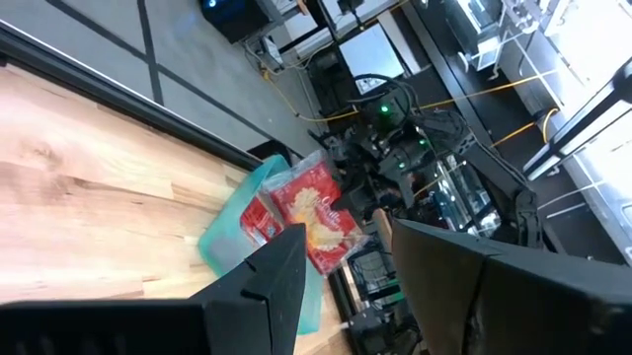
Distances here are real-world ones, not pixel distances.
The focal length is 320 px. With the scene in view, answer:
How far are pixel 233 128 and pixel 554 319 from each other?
2727 mm

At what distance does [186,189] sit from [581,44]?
15.243ft

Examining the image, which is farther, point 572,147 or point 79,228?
point 572,147

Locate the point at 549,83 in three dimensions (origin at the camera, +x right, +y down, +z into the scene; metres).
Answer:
(3.106, -1.310, 4.253)

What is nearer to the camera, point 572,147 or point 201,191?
point 201,191

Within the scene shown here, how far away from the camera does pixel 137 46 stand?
1.891m

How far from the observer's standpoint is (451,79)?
16.070 feet

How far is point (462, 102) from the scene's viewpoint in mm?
4895

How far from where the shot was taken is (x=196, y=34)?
2.722m

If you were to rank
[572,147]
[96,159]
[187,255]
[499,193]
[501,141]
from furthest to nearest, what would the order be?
[501,141] → [572,147] → [499,193] → [187,255] → [96,159]

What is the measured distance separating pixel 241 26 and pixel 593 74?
12.662 ft

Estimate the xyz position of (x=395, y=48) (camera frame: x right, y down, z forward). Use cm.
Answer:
(120.4, -206.9, 499.5)

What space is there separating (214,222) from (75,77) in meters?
0.212

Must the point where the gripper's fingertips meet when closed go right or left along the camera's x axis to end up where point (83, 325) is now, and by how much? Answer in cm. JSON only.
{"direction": "left", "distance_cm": 3.8}

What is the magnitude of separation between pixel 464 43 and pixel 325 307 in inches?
204.53

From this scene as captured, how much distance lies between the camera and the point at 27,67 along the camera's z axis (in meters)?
0.275

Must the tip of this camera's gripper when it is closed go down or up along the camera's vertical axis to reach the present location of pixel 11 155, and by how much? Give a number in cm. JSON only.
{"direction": "up", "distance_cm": 3.8}

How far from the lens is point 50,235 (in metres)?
0.238

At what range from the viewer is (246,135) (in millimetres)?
2802

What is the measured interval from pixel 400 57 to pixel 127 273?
5338 mm

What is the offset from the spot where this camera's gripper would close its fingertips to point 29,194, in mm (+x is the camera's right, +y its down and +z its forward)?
(-227, -8, 127)

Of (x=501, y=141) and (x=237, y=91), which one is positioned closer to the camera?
(x=237, y=91)

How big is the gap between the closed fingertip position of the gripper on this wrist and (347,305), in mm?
656

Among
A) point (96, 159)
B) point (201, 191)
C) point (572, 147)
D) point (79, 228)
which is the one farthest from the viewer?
point (572, 147)

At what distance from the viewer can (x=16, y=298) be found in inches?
8.06

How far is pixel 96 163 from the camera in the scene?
301 millimetres

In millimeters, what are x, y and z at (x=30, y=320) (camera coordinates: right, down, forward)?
(-34, 17, 38)
